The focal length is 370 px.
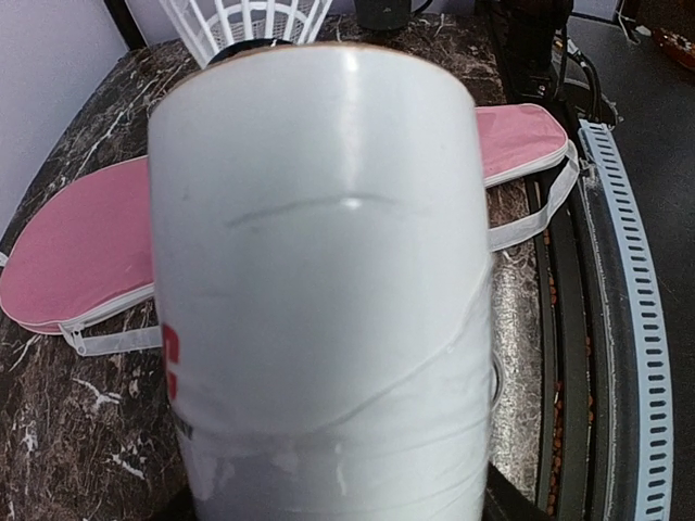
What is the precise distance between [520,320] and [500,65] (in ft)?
1.154

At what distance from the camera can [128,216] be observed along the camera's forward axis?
1.190ft

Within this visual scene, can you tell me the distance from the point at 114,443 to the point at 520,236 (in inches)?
15.60

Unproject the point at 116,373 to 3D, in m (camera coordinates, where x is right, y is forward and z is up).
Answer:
(-0.202, 0.289, -0.102)

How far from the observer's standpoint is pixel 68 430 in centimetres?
26.6

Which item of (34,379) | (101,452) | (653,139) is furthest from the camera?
(653,139)

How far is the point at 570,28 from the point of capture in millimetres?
456

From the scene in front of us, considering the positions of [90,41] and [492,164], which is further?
[90,41]

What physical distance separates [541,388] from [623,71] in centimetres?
49.7

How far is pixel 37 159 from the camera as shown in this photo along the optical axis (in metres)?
0.493

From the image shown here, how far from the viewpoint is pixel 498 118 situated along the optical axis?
1.127ft

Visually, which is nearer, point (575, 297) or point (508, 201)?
point (575, 297)

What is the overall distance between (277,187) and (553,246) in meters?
0.317

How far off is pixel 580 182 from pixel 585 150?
5.4 centimetres

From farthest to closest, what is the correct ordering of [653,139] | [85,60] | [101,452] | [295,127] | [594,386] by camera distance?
1. [85,60]
2. [653,139]
3. [101,452]
4. [594,386]
5. [295,127]

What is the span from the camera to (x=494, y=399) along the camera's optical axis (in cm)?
23.8

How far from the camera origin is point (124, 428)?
263 mm

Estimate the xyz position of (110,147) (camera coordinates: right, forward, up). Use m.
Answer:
(-0.331, 0.454, 0.167)

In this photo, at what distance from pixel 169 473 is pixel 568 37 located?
697 millimetres

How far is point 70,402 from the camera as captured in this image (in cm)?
27.9

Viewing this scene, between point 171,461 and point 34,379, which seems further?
point 34,379

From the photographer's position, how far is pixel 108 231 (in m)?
0.356

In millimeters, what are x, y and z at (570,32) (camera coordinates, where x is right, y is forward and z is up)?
(384, 450, 380)
